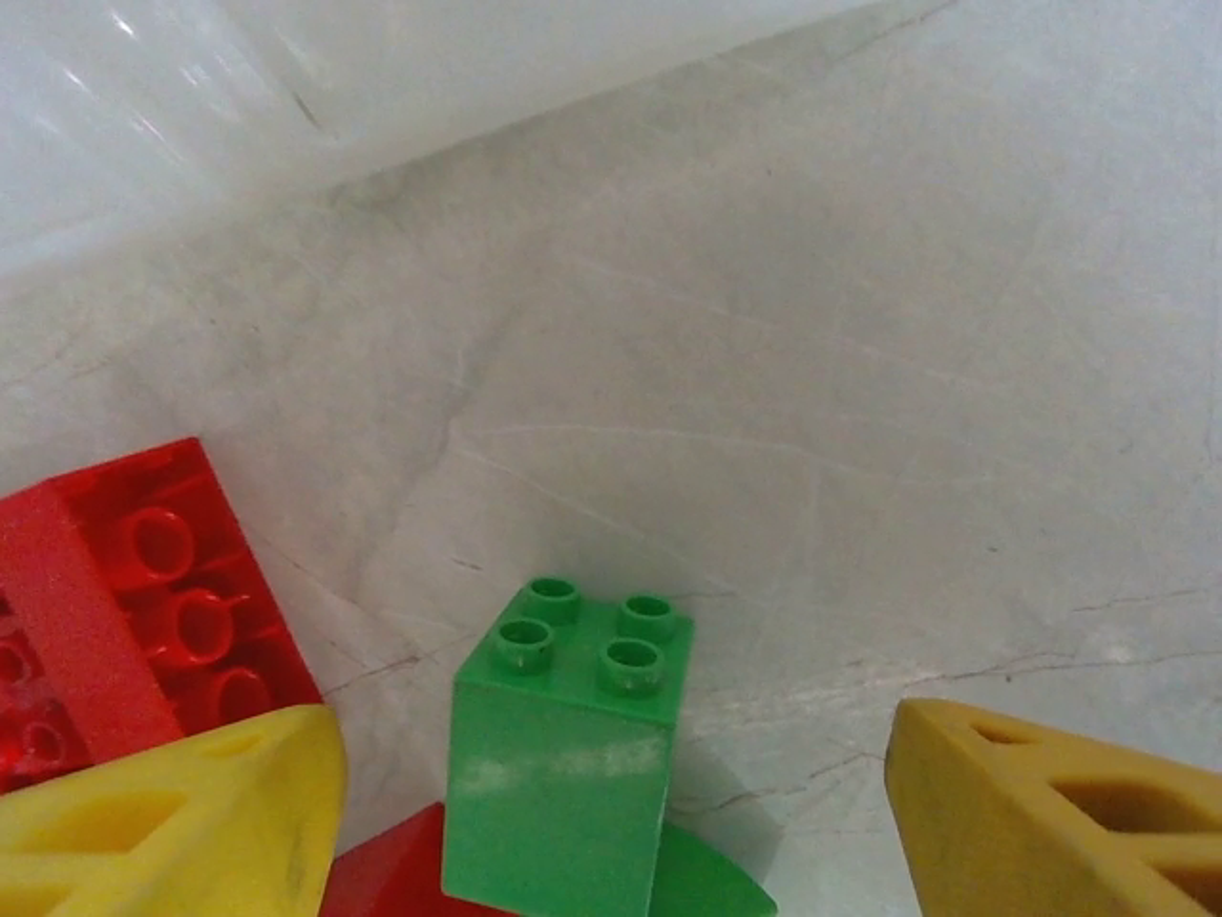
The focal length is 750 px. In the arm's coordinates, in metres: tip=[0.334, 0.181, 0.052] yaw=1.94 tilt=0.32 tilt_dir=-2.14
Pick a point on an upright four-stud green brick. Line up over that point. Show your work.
Upright four-stud green brick: pixel (568, 755)
Going straight down, the gripper lands at: (628, 701)
Gap right in the picture ≈ -0.008 m
Gap up in the picture ≈ -0.008 m
Picture right, in the arm's axes = (cos(yaw), sin(yaw)) = (cos(1.94), sin(1.94)) = (-0.361, 0.933)
Picture up, in the arm's axes = (-sin(yaw), cos(yaw)) = (-0.933, -0.361)
Move = gap right * picture right + gap up * picture up = -0.008 * (-0.361, 0.933) + (-0.008) * (-0.933, -0.361) = (0.010, -0.005) m
New position = tip + move = (0.334, 0.181) + (0.010, -0.005) = (0.344, 0.176) m
Length of the move = sqrt(0.010^2 + (-0.005)^2) = 0.011 m
Lined up before the move (within 0.02 m)? 0.011 < 0.02, so yes
